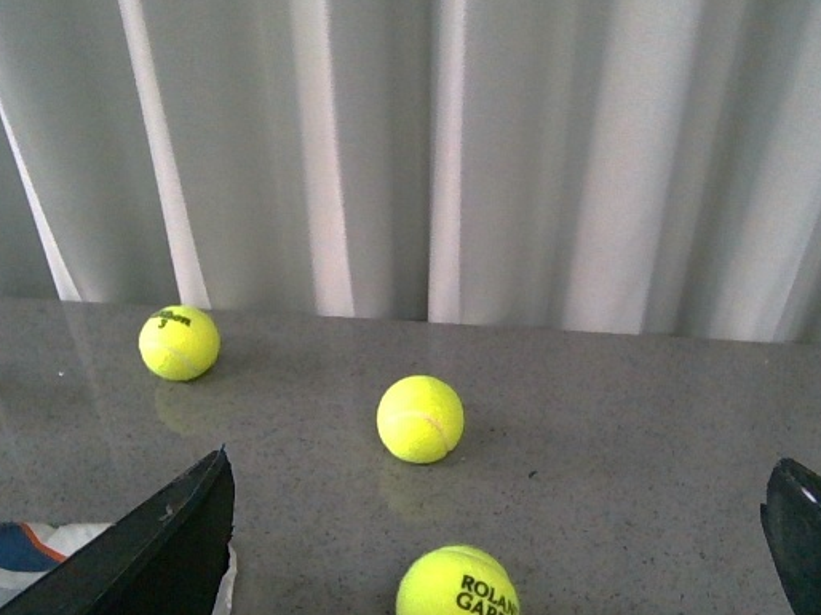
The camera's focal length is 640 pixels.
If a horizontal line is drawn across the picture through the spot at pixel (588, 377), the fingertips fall below it.
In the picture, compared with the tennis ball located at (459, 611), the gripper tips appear higher.
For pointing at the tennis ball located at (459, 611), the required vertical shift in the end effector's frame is down.
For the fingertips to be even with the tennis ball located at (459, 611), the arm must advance 5.4 inches.
